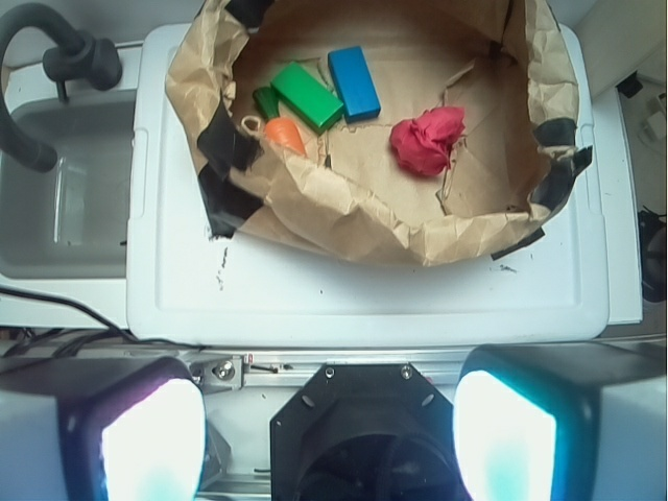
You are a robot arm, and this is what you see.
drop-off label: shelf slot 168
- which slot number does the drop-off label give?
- slot 168
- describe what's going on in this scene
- an open brown paper bag with black tape on its edges sits on a white plastic surface, holding some colorful blocks, an orange item and a crumpled red thing. there's a grey sink on the left, and parts of a gripper with glowing lights show up at the bottom.
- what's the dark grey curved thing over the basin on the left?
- it's a faucet.
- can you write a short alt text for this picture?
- a top-down view of a few colorful objects inside a taped brown paper bag, with gripper parts in the foreground.
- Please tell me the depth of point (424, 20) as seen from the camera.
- Depth: 296 mm.
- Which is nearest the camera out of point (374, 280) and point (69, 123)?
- Closer: point (374, 280)
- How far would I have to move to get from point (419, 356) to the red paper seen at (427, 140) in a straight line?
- Straight line: 177 mm.
